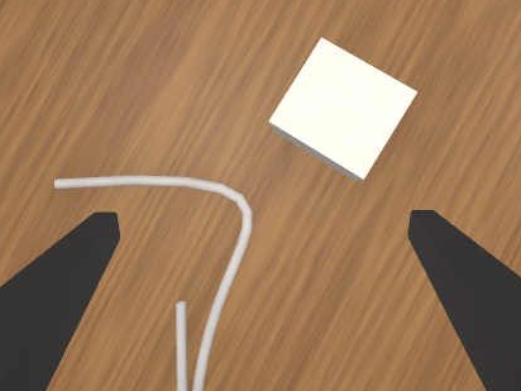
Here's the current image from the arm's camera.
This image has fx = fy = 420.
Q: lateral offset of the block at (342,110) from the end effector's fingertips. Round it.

Roughly 4 centimeters to the right.

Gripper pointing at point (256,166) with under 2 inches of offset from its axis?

Yes.

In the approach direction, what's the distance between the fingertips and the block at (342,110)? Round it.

9 centimeters along the approach axis.

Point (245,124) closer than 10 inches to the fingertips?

Yes.

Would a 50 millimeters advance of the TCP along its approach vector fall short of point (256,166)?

Yes.

